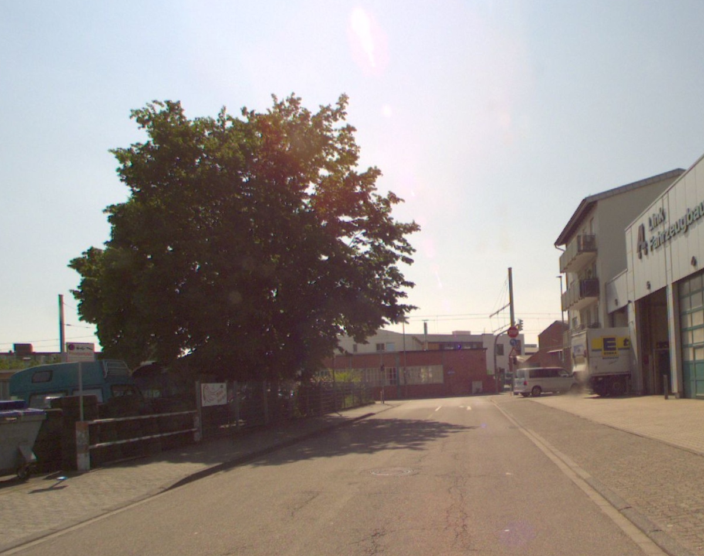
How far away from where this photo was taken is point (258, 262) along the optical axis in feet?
65.4

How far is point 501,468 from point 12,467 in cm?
838

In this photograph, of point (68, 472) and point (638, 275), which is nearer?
point (68, 472)

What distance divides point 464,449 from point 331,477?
3709 millimetres

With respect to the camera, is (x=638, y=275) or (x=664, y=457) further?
(x=638, y=275)

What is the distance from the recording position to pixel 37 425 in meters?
11.2

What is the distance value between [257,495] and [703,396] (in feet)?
59.5

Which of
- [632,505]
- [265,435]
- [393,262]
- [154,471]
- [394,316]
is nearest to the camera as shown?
[632,505]

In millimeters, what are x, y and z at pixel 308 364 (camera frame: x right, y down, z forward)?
(-1691, 3643, 24821)

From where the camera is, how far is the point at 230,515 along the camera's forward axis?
6976 mm

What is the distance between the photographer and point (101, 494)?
30.3 ft

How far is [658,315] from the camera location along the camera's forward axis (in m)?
27.2

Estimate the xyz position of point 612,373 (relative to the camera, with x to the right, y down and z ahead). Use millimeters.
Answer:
(13726, 4776, 27649)

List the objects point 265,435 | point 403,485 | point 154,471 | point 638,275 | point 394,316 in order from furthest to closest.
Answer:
point 638,275, point 394,316, point 265,435, point 154,471, point 403,485

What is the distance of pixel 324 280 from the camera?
66.5ft

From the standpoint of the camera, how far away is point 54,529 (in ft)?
23.6

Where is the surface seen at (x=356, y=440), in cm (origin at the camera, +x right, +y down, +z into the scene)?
(17, 427, 1505)

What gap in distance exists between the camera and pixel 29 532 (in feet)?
23.3

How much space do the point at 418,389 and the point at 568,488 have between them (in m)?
55.9

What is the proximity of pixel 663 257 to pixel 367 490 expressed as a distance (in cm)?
2019

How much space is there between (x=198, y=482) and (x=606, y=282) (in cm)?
2888

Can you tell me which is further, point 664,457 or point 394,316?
point 394,316

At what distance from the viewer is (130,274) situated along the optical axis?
2124 cm
